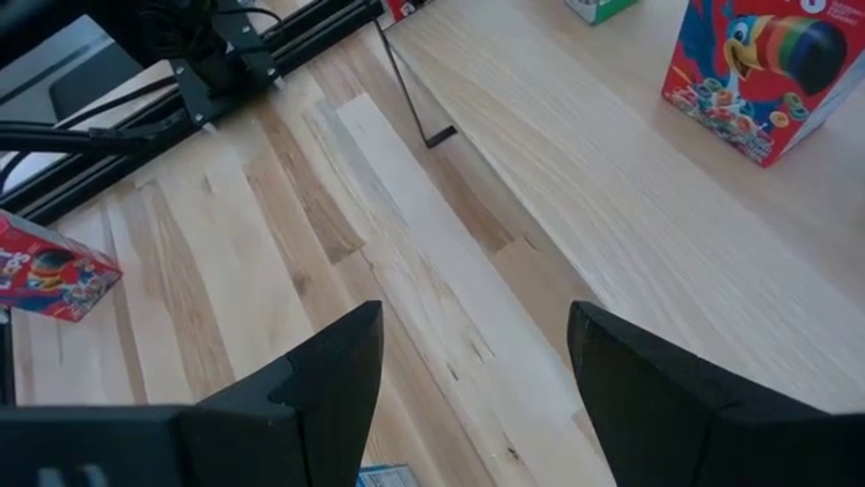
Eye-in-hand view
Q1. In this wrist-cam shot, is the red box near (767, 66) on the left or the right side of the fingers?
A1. Right!

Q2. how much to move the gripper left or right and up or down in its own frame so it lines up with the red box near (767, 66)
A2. It's 13.8 centimetres right and 6.3 centimetres up in the gripper's frame.

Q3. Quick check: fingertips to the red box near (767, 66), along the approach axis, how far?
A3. I'd say 11.5 centimetres.

